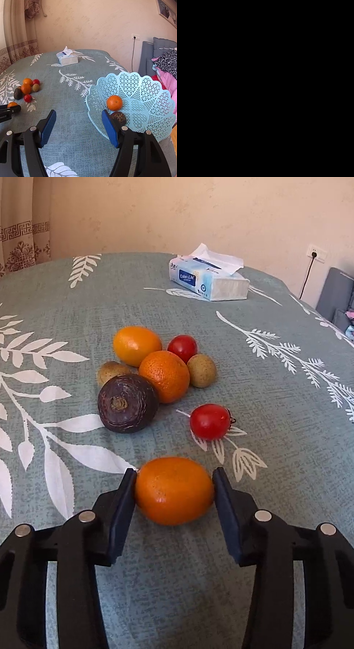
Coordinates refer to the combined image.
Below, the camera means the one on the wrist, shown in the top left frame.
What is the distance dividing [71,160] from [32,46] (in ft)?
4.341

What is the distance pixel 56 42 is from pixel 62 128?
1.222 metres

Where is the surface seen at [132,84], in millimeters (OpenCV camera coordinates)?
(138, -12, 246)

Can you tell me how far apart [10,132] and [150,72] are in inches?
62.61

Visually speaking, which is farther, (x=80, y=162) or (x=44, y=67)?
(x=44, y=67)

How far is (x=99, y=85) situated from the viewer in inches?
9.08

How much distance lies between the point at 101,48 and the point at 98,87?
115.8cm

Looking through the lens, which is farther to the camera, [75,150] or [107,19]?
[107,19]

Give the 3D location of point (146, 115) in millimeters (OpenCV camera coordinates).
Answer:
(150, 67, 180)

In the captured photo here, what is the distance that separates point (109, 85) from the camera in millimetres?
248

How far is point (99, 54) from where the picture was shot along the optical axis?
559mm

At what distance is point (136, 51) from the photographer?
126.9 centimetres

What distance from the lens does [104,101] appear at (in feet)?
0.729

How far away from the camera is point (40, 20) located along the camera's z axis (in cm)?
80.7

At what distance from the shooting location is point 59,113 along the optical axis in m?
0.203

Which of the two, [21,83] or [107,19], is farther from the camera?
[107,19]

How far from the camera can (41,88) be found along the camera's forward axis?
0.281 meters
